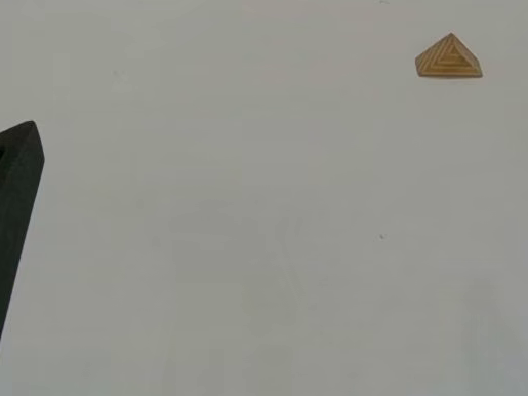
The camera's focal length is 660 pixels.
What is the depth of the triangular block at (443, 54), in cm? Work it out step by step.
True span ~ 3.9 cm
Edge pixels: (419, 54), (473, 54)
Apparent span = 473 - 419 = 54 px
Depth = focal length * true span / apparent span = 660 * 3.9 / 54 = 47.7 cm
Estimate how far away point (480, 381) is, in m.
0.31
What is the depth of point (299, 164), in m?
0.43
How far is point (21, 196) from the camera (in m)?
0.10
